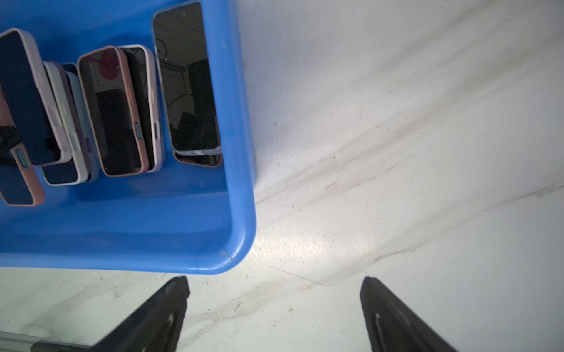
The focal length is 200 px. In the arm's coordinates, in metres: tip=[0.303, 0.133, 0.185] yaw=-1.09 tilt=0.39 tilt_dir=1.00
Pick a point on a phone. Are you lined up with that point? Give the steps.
Phone: pixel (104, 75)
Spot straight below the gripper: (302, 201)
Error right in the picture ≈ -0.247 m
Error up in the picture ≈ 0.148 m
Picture right, in the arm's axes = (cos(yaw), sin(yaw)) = (cos(-1.09), sin(-1.09)) = (0.462, -0.887)
Picture up, in the arm's axes = (-sin(yaw), cos(yaw)) = (0.887, 0.462)
Move = error right × picture right + error up × picture up = -0.247 × (0.462, -0.887) + 0.148 × (0.887, 0.462) = (0.017, 0.287) m
Target = tip + move = (0.303, 0.133) + (0.017, 0.287) = (0.320, 0.420) m
Length of the move = √(0.017² + 0.287²) = 0.288 m
Lined up (within 0.02 m)? 0.288 ≥ 0.02, so no
